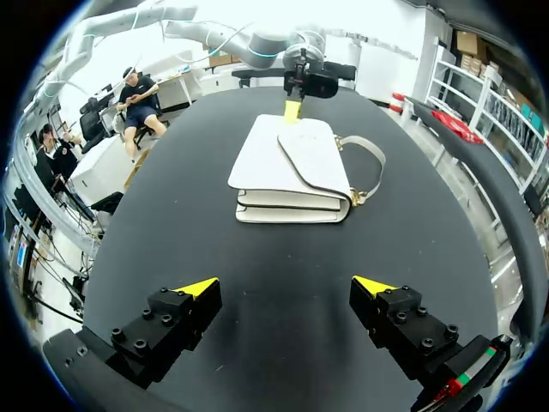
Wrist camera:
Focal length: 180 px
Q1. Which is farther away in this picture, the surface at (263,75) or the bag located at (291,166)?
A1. the surface at (263,75)

